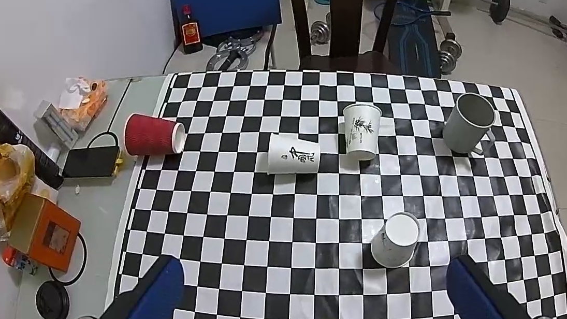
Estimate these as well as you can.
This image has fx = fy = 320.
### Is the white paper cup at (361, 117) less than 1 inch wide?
No

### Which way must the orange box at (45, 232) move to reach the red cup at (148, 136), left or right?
Right

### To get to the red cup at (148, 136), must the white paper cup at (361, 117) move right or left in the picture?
Left

